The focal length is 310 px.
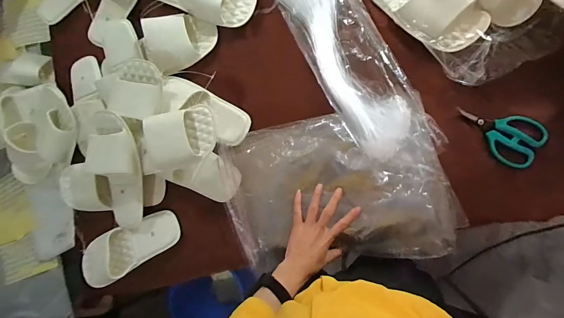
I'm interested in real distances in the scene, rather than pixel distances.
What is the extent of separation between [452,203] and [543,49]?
31.5 centimetres

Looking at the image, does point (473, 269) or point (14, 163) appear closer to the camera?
point (14, 163)

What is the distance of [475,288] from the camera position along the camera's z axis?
131.0cm

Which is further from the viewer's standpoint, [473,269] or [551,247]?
[473,269]

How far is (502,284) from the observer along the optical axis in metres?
1.249

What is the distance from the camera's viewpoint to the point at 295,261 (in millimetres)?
551

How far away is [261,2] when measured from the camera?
2.120 feet

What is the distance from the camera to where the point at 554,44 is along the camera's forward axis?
543 mm

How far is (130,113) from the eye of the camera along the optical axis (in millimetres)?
598

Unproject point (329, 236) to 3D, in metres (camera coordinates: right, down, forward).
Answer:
(0.087, 0.140, 0.565)

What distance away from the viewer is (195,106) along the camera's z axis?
0.577m

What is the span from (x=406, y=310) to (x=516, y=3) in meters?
0.551

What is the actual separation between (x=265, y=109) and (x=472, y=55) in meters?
0.395

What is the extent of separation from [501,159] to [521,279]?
966 mm

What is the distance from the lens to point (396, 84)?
1.824 ft

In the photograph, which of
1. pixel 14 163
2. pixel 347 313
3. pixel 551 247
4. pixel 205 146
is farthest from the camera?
pixel 551 247

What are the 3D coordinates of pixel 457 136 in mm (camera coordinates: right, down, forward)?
(314, -40, 557)

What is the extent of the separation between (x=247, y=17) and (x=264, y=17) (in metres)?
0.036

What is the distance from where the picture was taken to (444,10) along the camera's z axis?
0.554 m

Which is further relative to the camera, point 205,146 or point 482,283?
point 482,283

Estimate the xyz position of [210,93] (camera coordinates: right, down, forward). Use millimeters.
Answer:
(-148, -135, 640)

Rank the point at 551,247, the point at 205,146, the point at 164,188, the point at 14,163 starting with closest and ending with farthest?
the point at 205,146, the point at 164,188, the point at 14,163, the point at 551,247

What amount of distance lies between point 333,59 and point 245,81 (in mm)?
189
